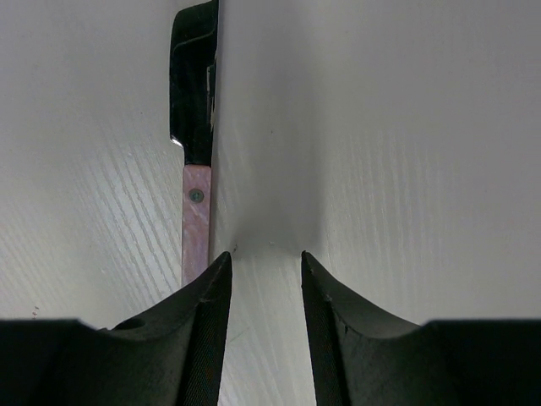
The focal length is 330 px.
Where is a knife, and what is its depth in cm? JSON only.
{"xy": [194, 35], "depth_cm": 12.1}
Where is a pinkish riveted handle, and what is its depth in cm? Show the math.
Position in the image: (196, 175)
Endpoints: (183, 225), (209, 225)
Span in the image = 209 - 183 = 26 px
Real span ~ 1.2 cm
Depth = focal length * real span / span in the image = 330 * 1.2 / 26 = 15.2 cm
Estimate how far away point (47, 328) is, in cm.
3.5
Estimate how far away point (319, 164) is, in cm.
14.3
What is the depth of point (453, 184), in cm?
14.9
